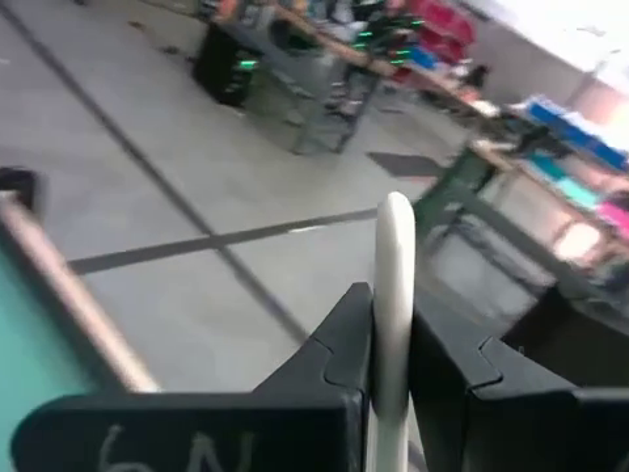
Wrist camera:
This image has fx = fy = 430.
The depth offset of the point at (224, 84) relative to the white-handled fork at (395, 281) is 3.2 m.
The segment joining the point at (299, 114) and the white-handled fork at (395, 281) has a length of 3.6 m.
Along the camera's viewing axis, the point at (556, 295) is 1.9 m out.
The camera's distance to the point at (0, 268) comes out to 0.4 m.
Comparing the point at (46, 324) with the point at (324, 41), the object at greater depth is the point at (324, 41).
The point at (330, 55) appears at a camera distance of 3.2 m.
